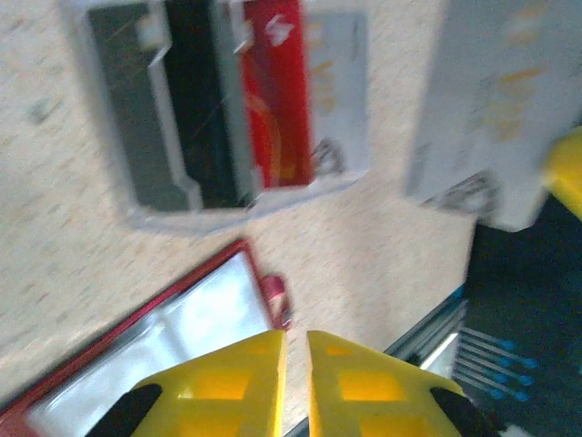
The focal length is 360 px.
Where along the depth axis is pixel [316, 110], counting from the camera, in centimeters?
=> 18.8
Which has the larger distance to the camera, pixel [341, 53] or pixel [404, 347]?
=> pixel [404, 347]
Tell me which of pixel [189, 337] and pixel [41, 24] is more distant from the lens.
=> pixel [189, 337]
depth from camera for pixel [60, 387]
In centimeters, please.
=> 16.9
